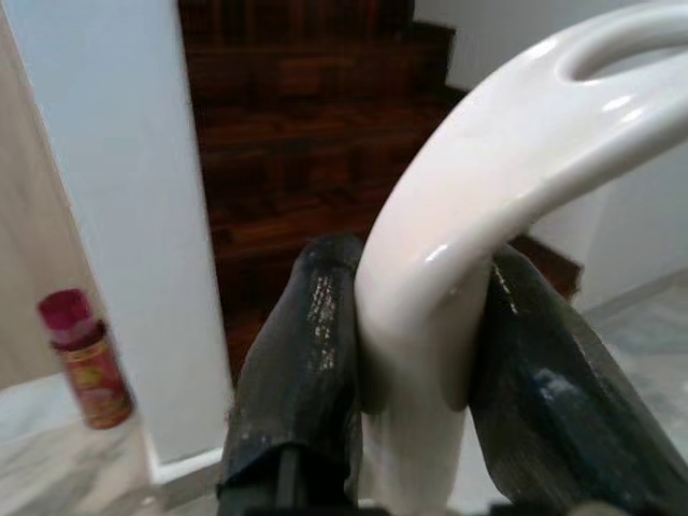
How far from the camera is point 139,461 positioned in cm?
89.2

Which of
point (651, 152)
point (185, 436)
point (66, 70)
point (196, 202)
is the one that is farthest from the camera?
point (185, 436)

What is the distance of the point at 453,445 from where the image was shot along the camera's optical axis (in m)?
0.09

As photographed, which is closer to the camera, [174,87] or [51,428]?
[174,87]

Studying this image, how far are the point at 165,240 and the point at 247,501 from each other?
0.53 metres

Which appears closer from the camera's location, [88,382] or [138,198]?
[138,198]

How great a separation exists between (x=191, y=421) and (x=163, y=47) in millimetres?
591

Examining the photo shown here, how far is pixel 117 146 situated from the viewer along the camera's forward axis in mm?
474

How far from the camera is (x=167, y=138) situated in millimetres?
491

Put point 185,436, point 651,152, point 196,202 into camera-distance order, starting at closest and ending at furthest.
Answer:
point 651,152 < point 196,202 < point 185,436

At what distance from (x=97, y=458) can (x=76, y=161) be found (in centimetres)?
70.9

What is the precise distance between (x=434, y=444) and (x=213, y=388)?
0.72 meters

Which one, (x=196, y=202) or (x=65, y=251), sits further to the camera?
(x=65, y=251)

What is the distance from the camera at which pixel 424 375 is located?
6.5cm

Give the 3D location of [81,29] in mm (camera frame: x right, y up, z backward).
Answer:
(-244, 206, -409)

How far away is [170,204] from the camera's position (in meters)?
0.53

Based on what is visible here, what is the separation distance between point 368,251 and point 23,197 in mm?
1013

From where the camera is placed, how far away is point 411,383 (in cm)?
6.6

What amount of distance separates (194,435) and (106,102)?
57.5cm

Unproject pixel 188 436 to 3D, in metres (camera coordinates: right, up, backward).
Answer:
(-0.270, -0.327, -0.762)

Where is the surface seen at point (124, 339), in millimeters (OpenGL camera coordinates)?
(-304, -123, -605)

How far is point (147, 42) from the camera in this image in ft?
1.43

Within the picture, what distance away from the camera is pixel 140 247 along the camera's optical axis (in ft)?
1.79
